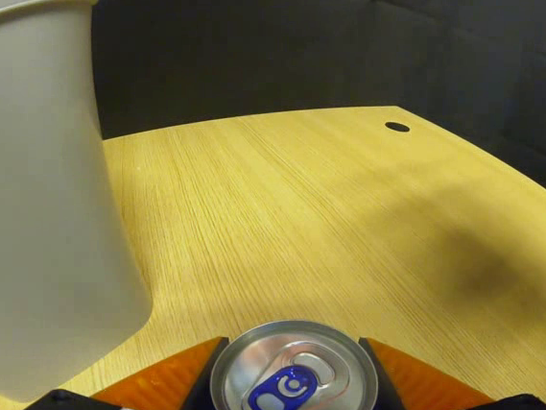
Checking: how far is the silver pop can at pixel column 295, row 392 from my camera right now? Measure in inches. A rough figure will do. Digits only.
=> 4
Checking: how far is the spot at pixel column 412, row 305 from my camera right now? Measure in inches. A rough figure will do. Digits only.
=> 10
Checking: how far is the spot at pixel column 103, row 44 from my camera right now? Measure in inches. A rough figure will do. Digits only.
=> 15
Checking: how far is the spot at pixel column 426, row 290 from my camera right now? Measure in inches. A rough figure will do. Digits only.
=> 11
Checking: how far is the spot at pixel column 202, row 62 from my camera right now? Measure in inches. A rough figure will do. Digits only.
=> 20
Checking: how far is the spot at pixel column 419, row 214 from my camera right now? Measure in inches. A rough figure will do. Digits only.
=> 15
